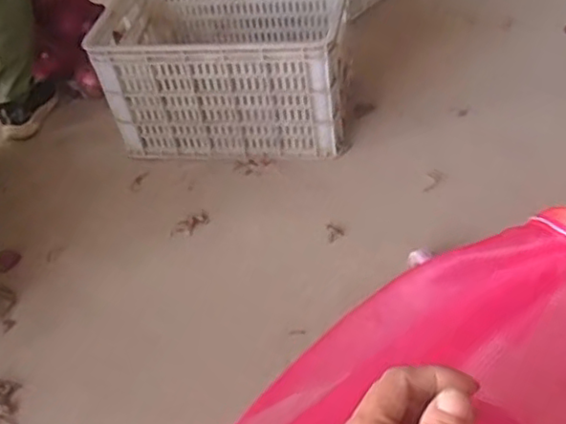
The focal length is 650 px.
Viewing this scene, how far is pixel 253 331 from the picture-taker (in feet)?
3.681

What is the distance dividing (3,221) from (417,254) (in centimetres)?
89.3

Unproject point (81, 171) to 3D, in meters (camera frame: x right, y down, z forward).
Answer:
(-0.463, -0.092, 1.523)

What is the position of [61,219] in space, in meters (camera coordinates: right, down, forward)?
(-0.475, 0.017, 1.417)

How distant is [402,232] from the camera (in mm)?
1247

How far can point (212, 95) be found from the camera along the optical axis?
1366mm

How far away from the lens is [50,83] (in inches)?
67.95

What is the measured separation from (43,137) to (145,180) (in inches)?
13.60

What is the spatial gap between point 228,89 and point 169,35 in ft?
1.222

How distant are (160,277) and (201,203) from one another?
0.204 metres

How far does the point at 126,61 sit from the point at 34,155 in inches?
15.97

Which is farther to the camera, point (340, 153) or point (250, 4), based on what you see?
point (250, 4)

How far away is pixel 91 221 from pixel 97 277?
177 mm

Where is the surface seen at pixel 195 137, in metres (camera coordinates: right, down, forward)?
(-0.193, -0.163, 1.459)

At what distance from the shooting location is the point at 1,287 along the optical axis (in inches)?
50.53

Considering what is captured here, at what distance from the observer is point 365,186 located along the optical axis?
52.39 inches

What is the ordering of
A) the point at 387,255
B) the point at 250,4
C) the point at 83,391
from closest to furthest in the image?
1. the point at 83,391
2. the point at 387,255
3. the point at 250,4

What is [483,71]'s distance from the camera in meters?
1.620

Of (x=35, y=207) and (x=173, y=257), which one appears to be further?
(x=35, y=207)

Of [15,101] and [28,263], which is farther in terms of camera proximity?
[15,101]

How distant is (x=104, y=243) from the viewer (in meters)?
1.339

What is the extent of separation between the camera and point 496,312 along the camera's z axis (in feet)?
1.533

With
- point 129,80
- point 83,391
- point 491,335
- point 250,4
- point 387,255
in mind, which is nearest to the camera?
point 491,335
